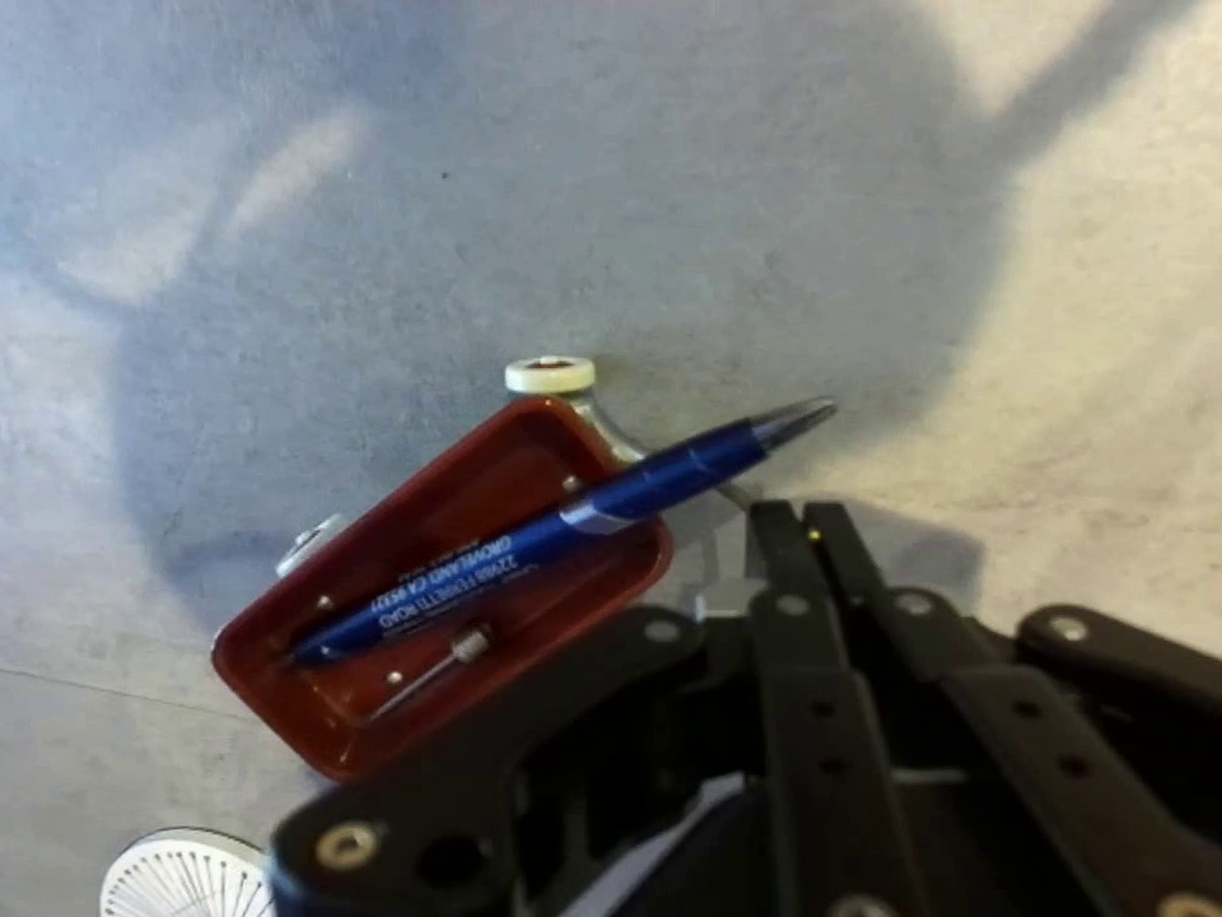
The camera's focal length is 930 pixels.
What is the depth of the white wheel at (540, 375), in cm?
21.5
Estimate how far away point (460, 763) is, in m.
0.096
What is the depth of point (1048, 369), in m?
0.198
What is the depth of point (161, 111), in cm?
23.7
